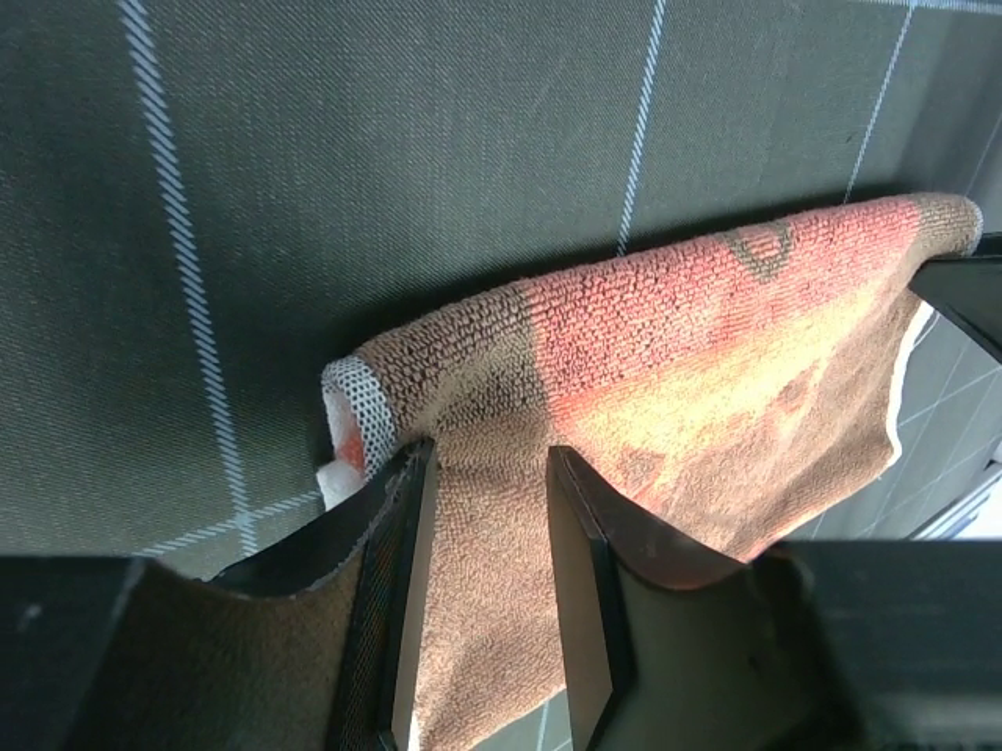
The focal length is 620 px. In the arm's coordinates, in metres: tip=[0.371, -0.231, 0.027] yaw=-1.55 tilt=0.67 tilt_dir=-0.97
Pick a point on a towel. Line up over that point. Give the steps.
Towel: at (722, 371)
Spot straight below the gripper: (488, 454)
Offset right in the picture ≈ 0.082 m
Offset up in the picture ≈ -0.001 m
Picture right, in the arm's axes = (cos(yaw), sin(yaw)) = (cos(-1.55), sin(-1.55)) = (0.021, -1.000)
Picture up, in the arm's axes = (-sin(yaw), cos(yaw)) = (1.000, 0.021)
Move = offset right × picture right + offset up × picture up = 0.082 × (0.021, -1.000) + (-0.001) × (1.000, 0.021) = (0.001, -0.082) m
Target = tip + move = (0.371, -0.231) + (0.001, -0.082) = (0.372, -0.313) m
Length of the move = √(0.001² + (-0.082)²) = 0.082 m
Lined up to begin with (within 0.02 m)? 0.082 ≥ 0.02, so no
